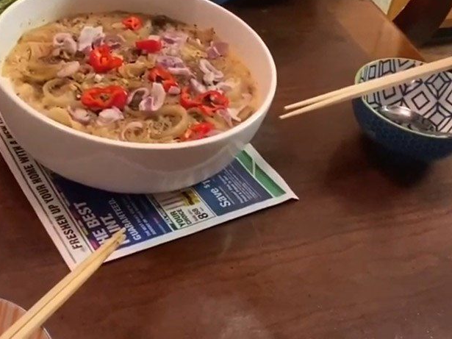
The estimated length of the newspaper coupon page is 26 cm.
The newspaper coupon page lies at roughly 106 cm from the camera.
